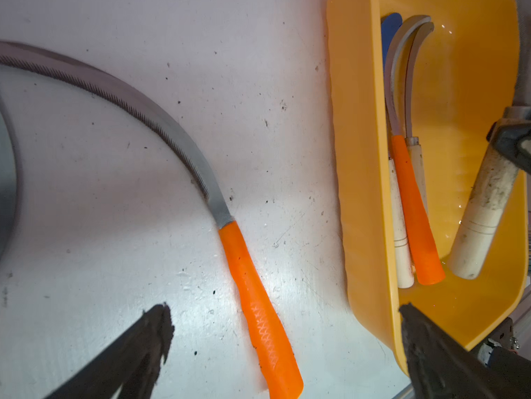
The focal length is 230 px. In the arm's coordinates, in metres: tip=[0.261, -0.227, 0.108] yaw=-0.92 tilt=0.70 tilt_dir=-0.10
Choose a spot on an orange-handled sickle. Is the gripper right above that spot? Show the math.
Orange-handled sickle: pixel (260, 305)
Going straight down, the gripper lands at: (218, 259)
Error right in the image: about 0.029 m
Error up in the image: about -0.033 m
Image right, in the arm's axes = (cos(yaw), sin(yaw)) = (cos(-0.92), sin(-0.92)) = (0.606, -0.796)
Image up, in the arm's axes = (-sin(yaw), cos(yaw)) = (0.796, 0.606)
Move = error right * image right + error up * image up = 0.029 * (0.606, -0.796) + (-0.033) * (0.796, 0.606) = (-0.009, -0.043) m
Goal = tip + move = (0.261, -0.227) + (-0.009, -0.043) = (0.252, -0.270) m
Distance to move = sqrt((-0.009)^2 + (-0.043)^2) = 0.044 m
Lined up (within 0.02 m)? 0.044 >= 0.02, so no
